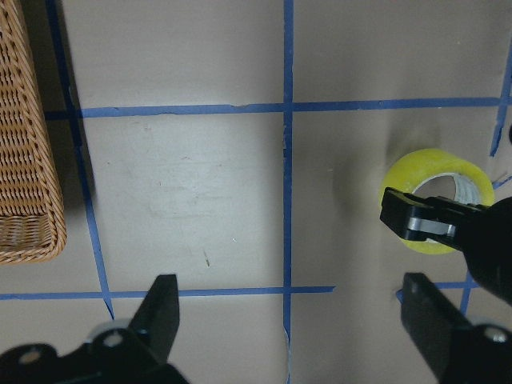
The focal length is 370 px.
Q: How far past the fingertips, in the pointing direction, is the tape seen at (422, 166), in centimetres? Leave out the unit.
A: 24.4
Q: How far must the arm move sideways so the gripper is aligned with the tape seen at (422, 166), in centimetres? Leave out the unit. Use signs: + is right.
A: +15.0
